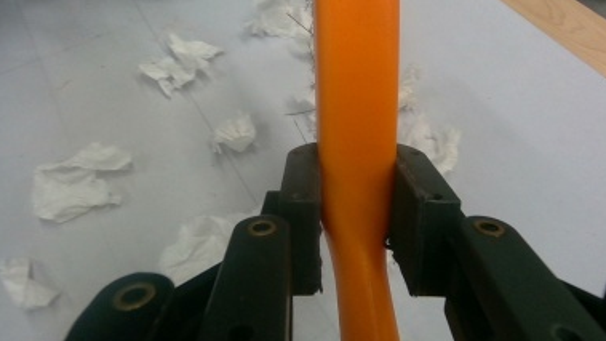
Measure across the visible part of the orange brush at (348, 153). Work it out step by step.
True size ≈ 2.1 cm
Opposite edges: (318, 153), (395, 153)
Apparent size = 395 - 318 = 77 px
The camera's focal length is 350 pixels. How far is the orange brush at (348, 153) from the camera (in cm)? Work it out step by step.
Depth = focal length · true size / apparent size = 350 · 2.1 / 77 = 9.5 cm
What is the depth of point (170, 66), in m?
0.290
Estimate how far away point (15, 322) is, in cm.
19.6
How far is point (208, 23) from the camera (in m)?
0.318
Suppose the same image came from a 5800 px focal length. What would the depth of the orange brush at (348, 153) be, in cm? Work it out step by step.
Depth = focal length · true size / apparent size = 5800 · 2.1 / 77 = 158.2 cm
